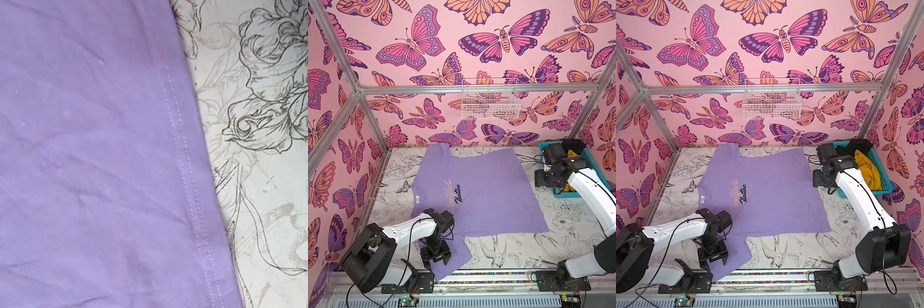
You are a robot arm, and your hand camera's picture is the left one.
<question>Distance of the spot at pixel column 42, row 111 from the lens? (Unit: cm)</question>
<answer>29.5 cm.</answer>
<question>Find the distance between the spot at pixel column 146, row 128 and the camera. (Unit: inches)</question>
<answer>11.3 in.</answer>
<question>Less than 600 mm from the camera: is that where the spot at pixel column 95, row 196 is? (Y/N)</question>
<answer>Y.</answer>
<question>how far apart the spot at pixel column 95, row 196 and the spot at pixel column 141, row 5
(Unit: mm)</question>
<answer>133 mm.</answer>
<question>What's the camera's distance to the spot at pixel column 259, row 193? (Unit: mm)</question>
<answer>278 mm.</answer>
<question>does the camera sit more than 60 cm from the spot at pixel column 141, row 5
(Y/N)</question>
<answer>N.</answer>
